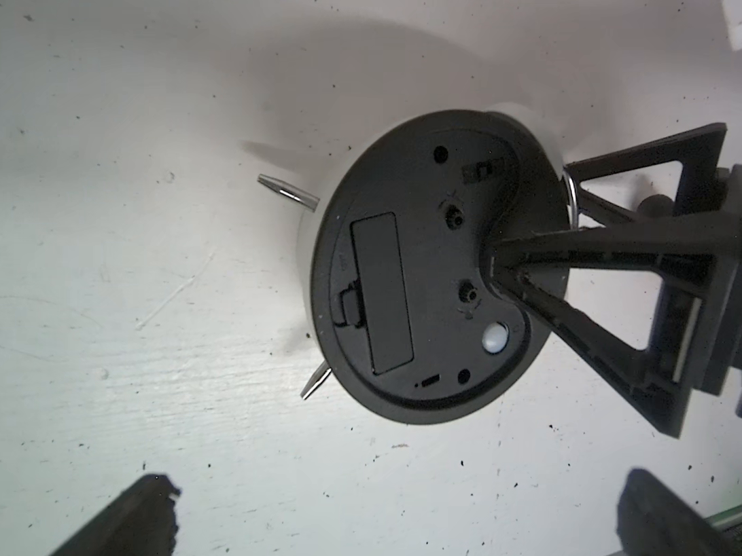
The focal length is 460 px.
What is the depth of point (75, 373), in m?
0.174
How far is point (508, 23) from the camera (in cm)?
23.3
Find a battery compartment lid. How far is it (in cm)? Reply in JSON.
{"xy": [382, 292], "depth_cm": 16.7}
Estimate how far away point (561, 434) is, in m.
0.304
